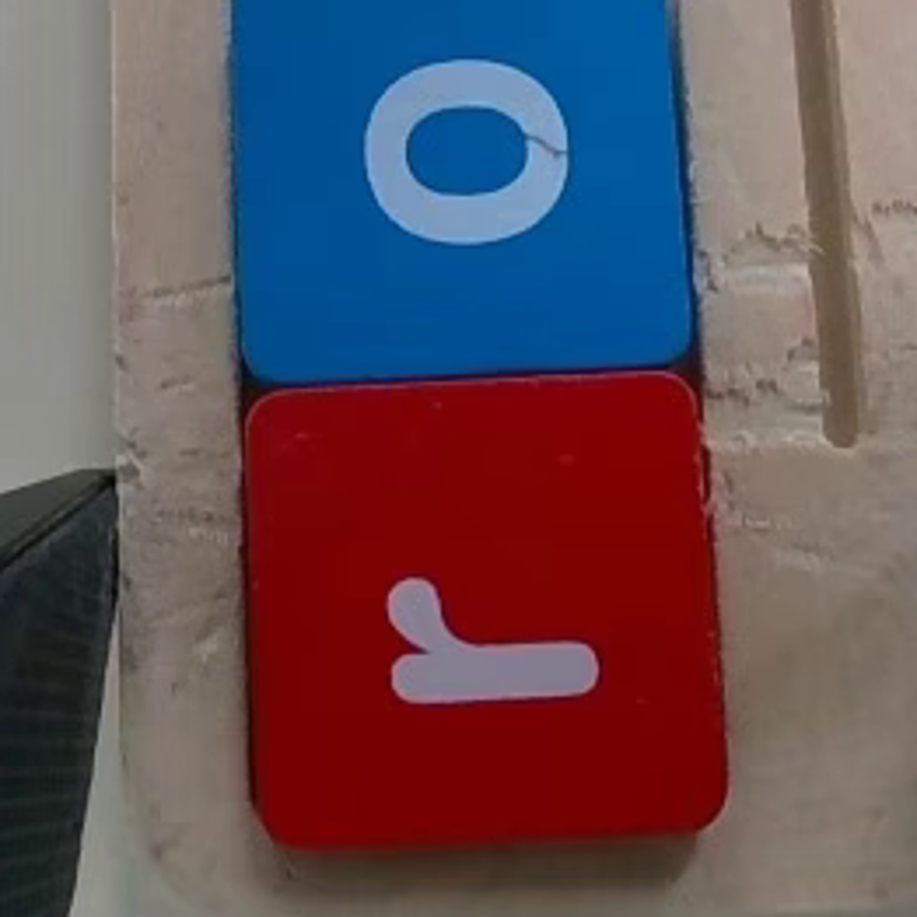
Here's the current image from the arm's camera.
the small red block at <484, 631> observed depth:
3.8 inches.
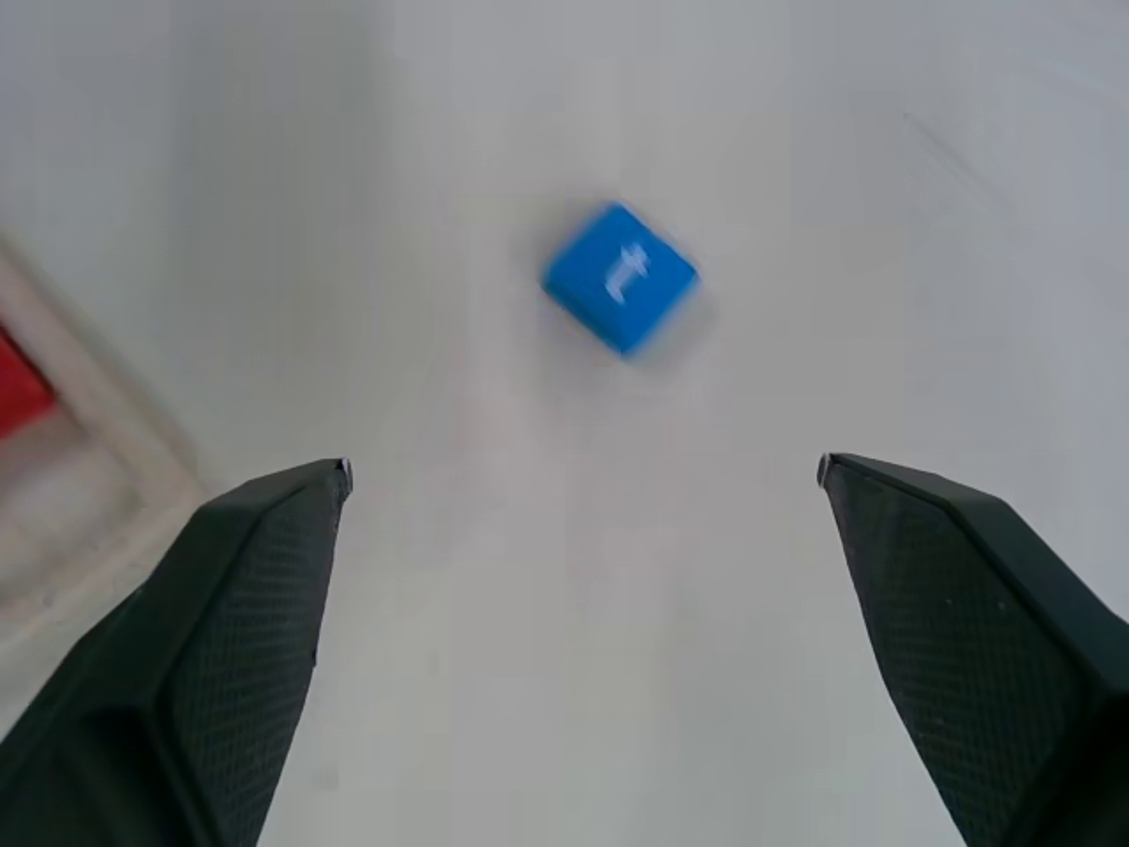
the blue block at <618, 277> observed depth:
7.1 inches.
